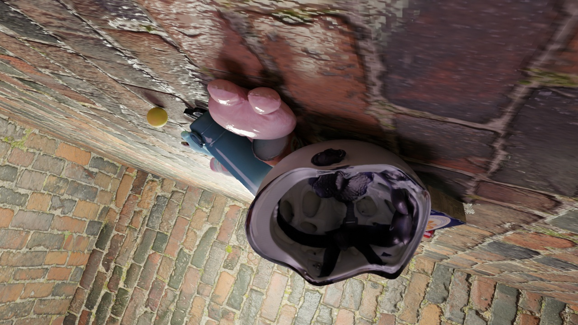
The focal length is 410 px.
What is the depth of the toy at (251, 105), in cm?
53.4
